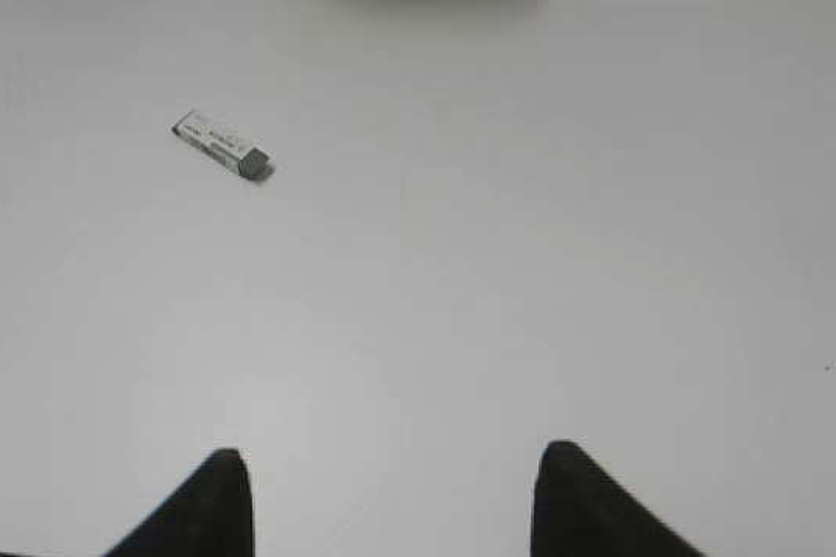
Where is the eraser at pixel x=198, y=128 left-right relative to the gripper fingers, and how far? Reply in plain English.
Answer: Measured sideways from the fingers, the position of the eraser at pixel x=198, y=128 is 10.2 cm left.
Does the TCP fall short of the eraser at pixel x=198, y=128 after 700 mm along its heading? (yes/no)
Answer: No.
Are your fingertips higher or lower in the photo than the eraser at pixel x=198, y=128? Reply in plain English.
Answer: In the photo, the fingertips appear lower than the eraser at pixel x=198, y=128.
